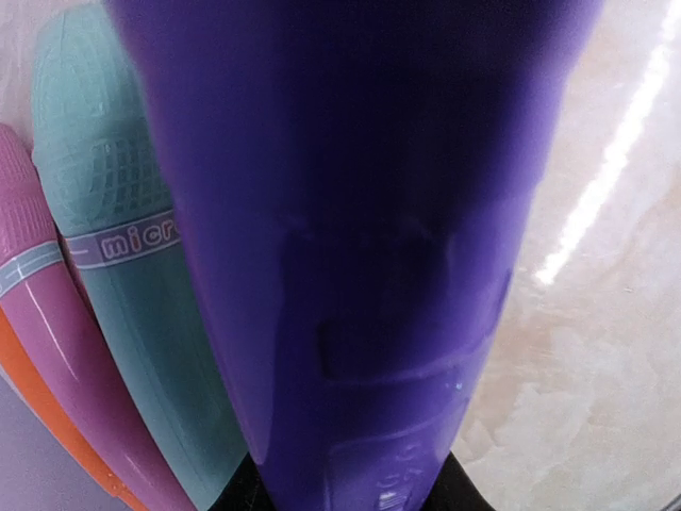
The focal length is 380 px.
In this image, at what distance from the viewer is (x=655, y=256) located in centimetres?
8.5

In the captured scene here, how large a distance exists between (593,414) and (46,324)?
0.660 feet

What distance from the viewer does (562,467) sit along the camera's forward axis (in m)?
0.110

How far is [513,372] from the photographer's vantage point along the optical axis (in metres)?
0.105

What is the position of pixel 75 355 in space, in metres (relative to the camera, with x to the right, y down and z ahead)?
(-0.100, 0.037, 0.114)

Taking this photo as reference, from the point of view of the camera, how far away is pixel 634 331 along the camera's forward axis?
92 millimetres

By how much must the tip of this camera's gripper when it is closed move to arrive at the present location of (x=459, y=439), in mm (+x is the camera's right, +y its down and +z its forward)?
(40, 13, 22)

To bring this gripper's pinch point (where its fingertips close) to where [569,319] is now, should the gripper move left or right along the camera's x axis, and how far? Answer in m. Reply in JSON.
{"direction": "right", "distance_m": 0.066}

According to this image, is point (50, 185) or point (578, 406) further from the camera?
point (578, 406)

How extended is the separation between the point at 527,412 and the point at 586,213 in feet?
0.219

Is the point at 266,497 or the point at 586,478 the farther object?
the point at 586,478

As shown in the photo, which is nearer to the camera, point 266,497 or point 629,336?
point 266,497

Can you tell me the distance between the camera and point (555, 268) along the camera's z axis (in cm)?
9.4

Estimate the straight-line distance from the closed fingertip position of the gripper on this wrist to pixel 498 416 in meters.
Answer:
0.053

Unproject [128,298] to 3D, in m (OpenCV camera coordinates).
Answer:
(-0.055, 0.011, 0.086)

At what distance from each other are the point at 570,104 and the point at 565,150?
0.042ft

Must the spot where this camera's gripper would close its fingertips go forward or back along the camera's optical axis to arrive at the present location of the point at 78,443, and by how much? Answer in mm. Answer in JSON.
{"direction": "forward", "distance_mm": 30}

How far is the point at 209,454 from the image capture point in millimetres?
99

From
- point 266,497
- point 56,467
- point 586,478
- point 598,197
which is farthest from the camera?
point 56,467

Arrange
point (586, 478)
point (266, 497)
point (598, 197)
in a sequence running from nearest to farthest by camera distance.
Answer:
point (266, 497) → point (598, 197) → point (586, 478)

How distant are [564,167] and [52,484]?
351 mm

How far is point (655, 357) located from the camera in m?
0.092

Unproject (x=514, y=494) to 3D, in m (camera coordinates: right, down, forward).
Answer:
(0.069, 0.095, 0.118)

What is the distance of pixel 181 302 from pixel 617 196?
0.122 meters

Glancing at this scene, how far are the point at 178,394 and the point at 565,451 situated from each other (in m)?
0.133

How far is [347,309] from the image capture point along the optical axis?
1.87 inches

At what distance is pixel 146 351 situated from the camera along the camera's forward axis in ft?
0.295
